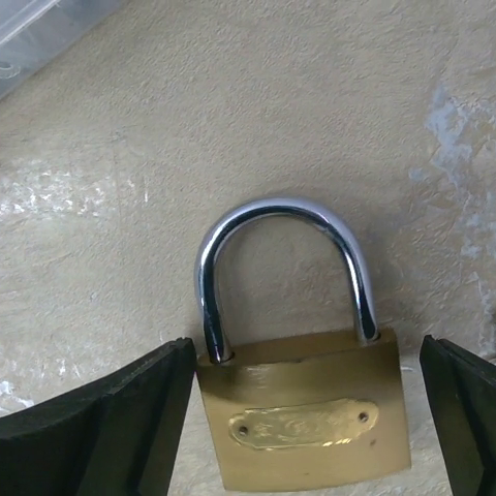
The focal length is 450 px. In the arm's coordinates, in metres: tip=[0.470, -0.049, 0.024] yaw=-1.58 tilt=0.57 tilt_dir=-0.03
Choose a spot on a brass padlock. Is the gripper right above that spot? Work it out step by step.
Brass padlock: at (302, 393)
Where the gripper would land: (307, 363)
Gap right in the image ≈ -0.001 m
Gap up in the image ≈ -0.009 m
Image right, in the arm's axes = (cos(yaw), sin(yaw)) = (cos(-1.58), sin(-1.58)) = (-0.009, -1.000)
Image up, in the arm's axes = (-sin(yaw), cos(yaw)) = (1.000, -0.009)
Move = gap right · image right + gap up · image up = -0.001 · (-0.009, -1.000) + (-0.009) · (1.000, -0.009) = (-0.009, 0.001) m
Goal = tip + move = (0.470, -0.049) + (-0.009, 0.001) = (0.461, -0.048) m
Length of the move = √((-0.009)² + 0.001²) = 0.009 m
Lined up (within 0.02 m)? 0.009 < 0.02, so yes
